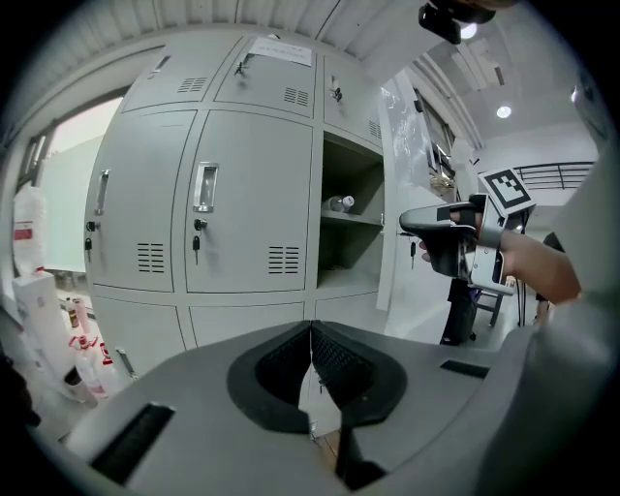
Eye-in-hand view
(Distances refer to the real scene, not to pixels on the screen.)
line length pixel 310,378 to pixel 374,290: 34.4 centimetres.
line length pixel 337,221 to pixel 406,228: 30.3 centimetres.
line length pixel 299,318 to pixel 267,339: 28.7 centimetres.
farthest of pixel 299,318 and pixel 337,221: Pixel 337,221.
